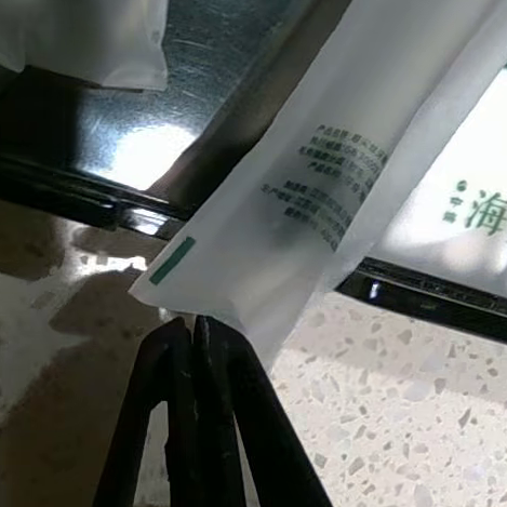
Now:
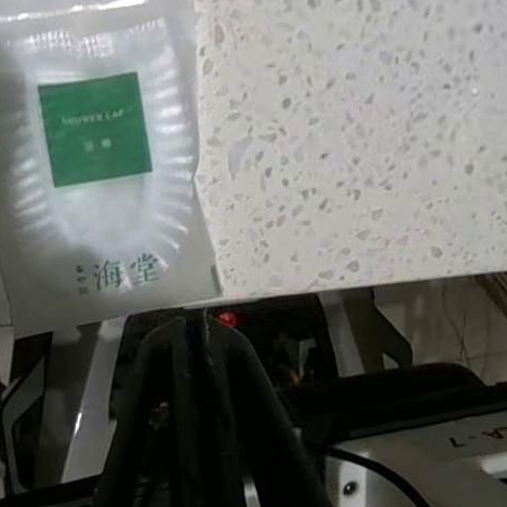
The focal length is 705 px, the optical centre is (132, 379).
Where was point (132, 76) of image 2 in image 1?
out of view
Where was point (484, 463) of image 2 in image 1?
out of view
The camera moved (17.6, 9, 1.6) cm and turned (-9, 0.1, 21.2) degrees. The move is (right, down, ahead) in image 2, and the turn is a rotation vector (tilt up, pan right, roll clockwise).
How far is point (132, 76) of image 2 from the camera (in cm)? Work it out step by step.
In image 1: out of view, so can't triangulate
Estimated depth ≈ 20.1 cm
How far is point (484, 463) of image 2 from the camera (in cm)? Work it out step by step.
In image 1: out of view, so can't triangulate
Estimated depth ≈ 41.9 cm
